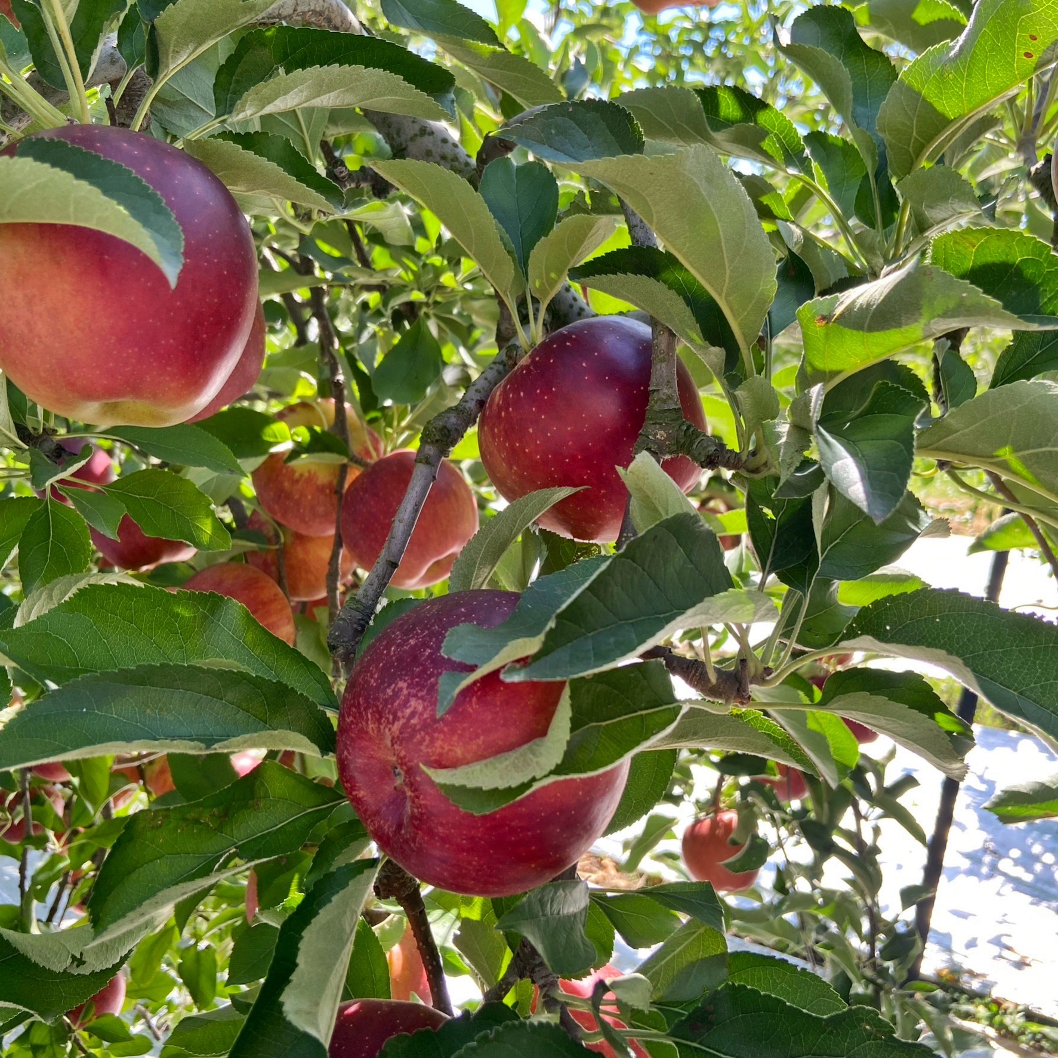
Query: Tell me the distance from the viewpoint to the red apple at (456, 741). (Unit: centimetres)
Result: 34.5 centimeters
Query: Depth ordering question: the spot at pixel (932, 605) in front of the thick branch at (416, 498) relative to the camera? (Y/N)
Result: Y
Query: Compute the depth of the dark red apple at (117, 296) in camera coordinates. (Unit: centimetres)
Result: 37.7 centimeters
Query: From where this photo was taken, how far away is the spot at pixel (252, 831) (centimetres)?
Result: 37.6 centimeters
